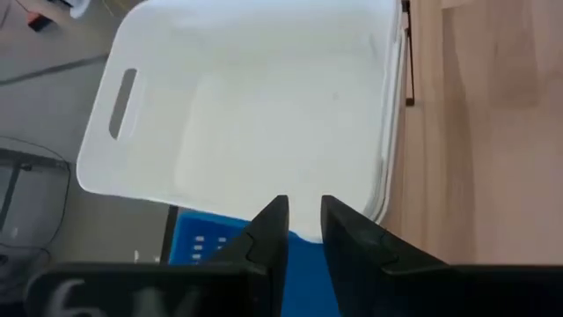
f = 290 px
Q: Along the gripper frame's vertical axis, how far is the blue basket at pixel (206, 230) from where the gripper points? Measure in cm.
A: down by 6.5 centimeters
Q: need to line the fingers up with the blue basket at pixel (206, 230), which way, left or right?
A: left
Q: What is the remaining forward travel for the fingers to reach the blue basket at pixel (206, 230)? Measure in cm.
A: 8.4 centimeters
